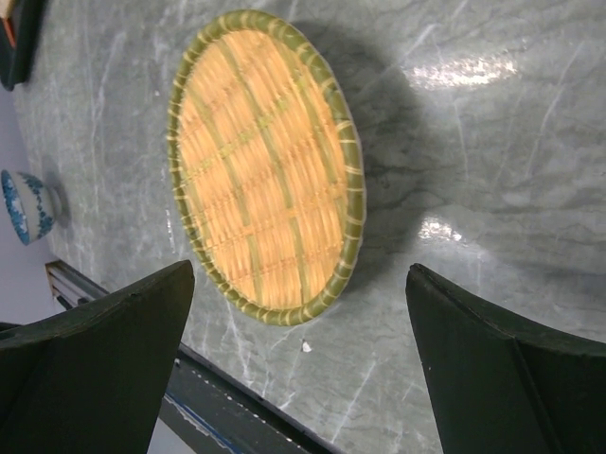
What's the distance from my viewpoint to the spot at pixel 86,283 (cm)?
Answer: About 59.9 cm
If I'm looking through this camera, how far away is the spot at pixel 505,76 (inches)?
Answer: About 5.7 in
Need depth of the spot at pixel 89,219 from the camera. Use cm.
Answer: About 51.7 cm
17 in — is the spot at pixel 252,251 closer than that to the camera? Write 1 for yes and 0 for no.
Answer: 1
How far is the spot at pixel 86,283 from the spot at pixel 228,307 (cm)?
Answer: About 40.5 cm
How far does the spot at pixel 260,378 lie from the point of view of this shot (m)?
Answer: About 0.314 m
